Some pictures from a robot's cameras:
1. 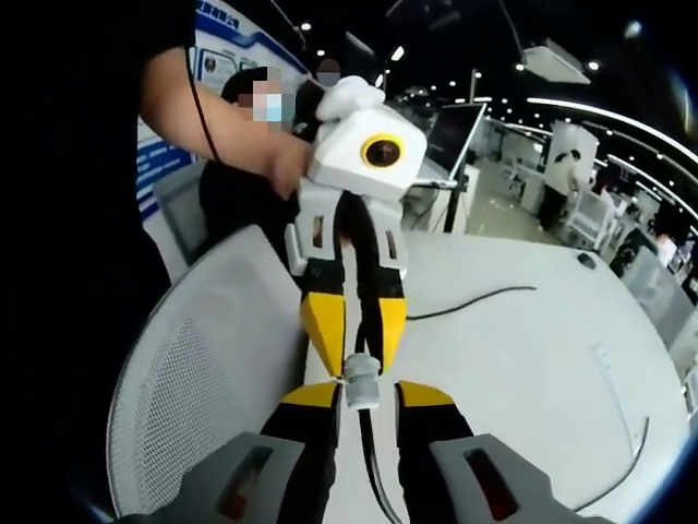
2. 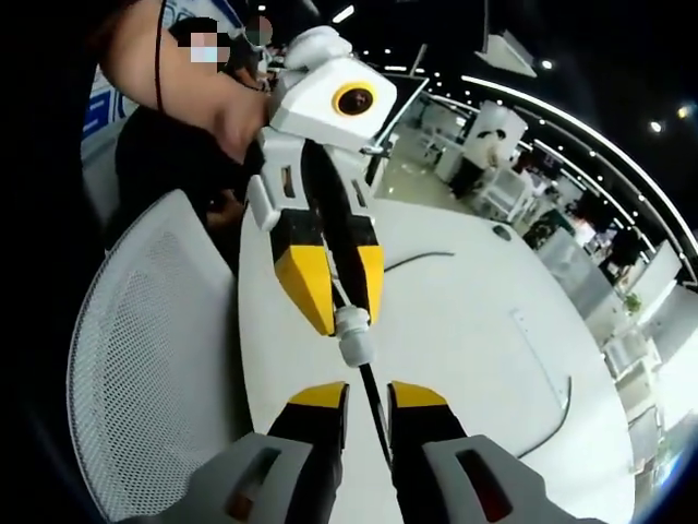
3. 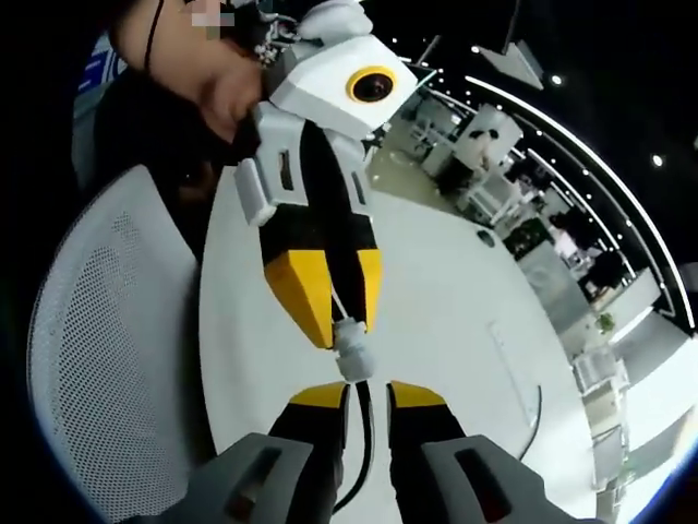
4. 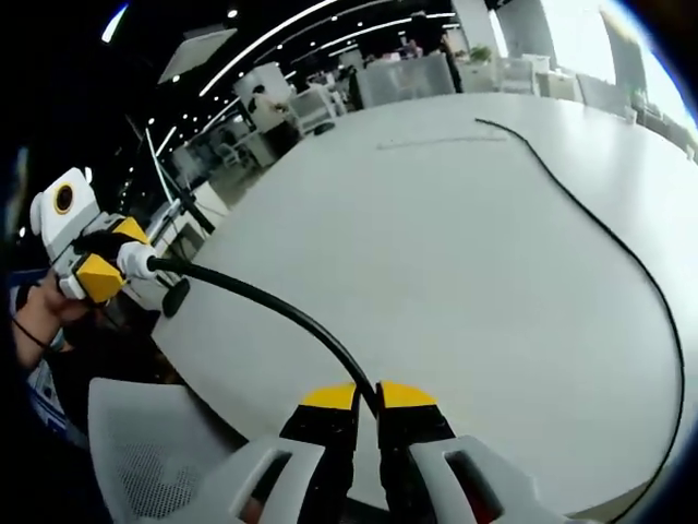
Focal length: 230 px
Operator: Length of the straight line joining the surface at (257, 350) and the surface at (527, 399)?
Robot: About 10.8 inches.
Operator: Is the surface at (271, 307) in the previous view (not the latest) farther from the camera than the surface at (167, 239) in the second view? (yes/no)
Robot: Yes.
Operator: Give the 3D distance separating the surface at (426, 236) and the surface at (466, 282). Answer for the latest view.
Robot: About 3.1 inches.
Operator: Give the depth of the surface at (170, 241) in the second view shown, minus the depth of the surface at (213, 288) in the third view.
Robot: -2.2 inches.
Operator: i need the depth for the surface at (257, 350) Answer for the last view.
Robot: About 9.5 inches.
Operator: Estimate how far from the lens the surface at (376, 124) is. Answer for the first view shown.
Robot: About 4.4 inches.
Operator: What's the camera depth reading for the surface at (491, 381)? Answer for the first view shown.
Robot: About 10.6 inches.
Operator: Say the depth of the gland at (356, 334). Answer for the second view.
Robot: About 4.6 inches.
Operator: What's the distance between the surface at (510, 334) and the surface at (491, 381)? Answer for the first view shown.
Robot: About 4.5 inches.
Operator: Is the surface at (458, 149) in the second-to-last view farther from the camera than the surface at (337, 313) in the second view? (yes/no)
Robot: Yes.
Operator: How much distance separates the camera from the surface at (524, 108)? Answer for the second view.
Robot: About 120.4 inches.
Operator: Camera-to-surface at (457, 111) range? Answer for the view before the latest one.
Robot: About 161.0 inches.
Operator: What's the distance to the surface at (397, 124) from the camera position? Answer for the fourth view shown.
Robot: About 23.0 inches.
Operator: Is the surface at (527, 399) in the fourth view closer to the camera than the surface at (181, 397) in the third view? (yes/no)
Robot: Yes.
